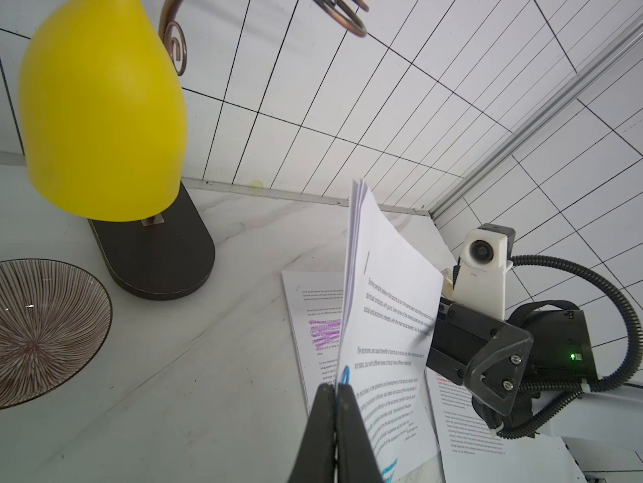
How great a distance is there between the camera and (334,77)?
0.42m

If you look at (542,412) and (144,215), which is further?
(542,412)

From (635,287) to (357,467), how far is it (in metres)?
0.80

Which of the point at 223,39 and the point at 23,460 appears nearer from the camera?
the point at 23,460

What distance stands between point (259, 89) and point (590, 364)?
46.1cm

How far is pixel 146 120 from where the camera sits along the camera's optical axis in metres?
0.15

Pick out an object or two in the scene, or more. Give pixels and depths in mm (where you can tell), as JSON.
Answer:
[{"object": "bowl", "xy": [15, 331], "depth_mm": 247}, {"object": "blue paperclip", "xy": [344, 376]}]

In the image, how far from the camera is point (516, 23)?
0.44 m

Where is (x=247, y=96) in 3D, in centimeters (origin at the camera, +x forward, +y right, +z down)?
(40.2, -10.8, -19.9)

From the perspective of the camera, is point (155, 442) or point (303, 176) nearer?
point (155, 442)

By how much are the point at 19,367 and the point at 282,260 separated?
30.4 cm

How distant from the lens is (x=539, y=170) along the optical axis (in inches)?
26.74

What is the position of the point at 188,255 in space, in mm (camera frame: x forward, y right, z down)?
(364, -175, 18)

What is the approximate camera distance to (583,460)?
590 mm

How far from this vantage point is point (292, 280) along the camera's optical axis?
0.45m

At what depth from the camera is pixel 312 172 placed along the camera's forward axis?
1.859 ft

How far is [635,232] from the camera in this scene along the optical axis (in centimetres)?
53.9

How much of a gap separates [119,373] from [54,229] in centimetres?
17.5
